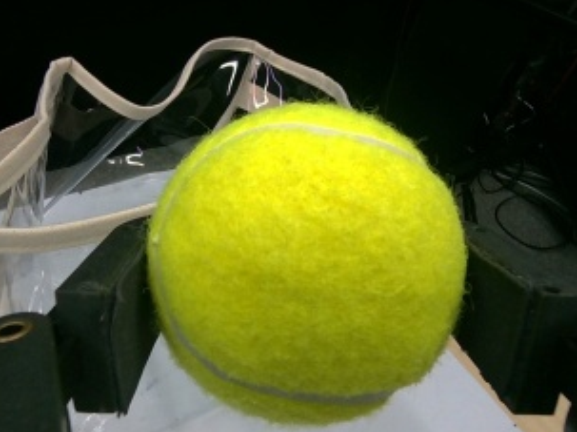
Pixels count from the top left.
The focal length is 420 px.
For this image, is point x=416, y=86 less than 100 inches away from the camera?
yes

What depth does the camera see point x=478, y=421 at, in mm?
340 millimeters from the camera.

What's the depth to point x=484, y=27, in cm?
Approximately 131.9 centimeters.

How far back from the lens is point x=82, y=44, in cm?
It's about 102.2 centimeters away.

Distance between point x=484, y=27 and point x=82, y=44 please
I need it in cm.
The distance is about 117.9 centimeters.

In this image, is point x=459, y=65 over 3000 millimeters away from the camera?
no

